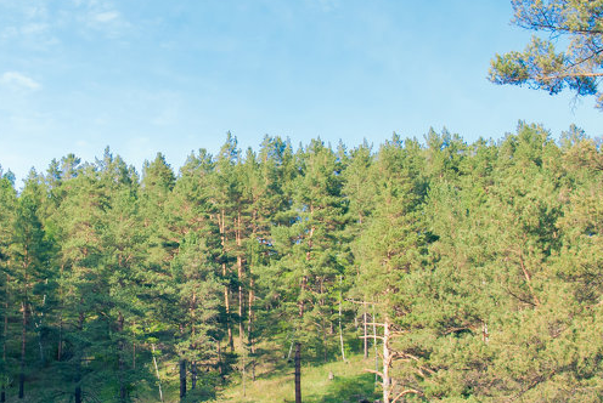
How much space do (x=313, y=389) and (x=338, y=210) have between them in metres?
15.9

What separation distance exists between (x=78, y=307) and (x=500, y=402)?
30.9 metres

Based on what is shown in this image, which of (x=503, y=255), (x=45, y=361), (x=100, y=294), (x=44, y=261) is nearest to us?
(x=503, y=255)

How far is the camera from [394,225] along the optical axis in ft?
126

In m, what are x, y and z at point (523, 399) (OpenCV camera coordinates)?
(6.10, 5.68, 20.38)

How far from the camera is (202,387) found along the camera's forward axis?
151 ft

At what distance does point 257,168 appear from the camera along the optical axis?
244 feet

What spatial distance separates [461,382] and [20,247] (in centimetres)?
3778

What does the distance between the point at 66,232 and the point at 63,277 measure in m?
13.4

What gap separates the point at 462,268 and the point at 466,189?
3191 centimetres

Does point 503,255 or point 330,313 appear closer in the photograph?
point 503,255

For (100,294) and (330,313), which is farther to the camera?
(330,313)

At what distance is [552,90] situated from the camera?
1810 cm

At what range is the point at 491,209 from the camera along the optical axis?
40066 mm

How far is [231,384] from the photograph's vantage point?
62.5 metres

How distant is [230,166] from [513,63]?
206 ft

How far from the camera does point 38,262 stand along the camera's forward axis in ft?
179

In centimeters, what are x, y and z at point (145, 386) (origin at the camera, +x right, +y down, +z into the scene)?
(-1076, 1256, 4355)

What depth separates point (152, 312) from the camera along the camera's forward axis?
46.7 metres

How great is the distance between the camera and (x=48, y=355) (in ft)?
215

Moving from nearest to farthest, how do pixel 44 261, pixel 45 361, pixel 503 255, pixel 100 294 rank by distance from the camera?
1. pixel 503 255
2. pixel 100 294
3. pixel 44 261
4. pixel 45 361

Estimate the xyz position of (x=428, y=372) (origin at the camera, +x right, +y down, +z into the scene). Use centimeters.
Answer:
(633, 901, 3668)

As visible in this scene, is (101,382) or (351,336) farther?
(351,336)
